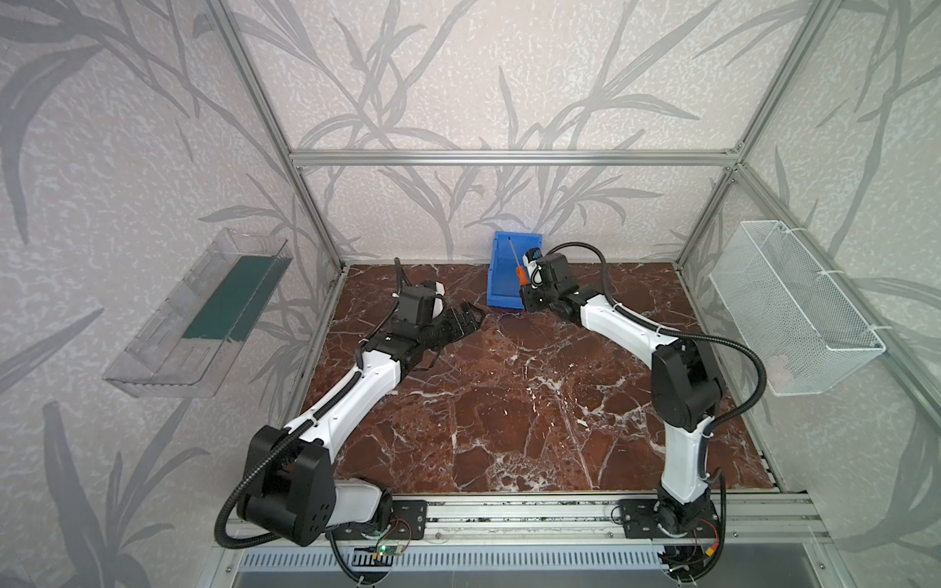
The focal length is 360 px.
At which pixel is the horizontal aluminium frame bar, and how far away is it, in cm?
(297, 158), 95.5 cm
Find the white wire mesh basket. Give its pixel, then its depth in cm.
(814, 346), 62.3 cm
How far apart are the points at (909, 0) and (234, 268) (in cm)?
132.8
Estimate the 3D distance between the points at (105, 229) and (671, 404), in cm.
87.5
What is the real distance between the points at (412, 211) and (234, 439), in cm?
73.4
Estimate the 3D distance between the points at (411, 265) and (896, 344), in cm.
116.5
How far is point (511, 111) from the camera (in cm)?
89.6
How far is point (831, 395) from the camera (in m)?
0.733
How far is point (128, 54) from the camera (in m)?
0.559
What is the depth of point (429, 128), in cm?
92.4
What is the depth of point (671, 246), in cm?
124.1
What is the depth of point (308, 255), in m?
1.101
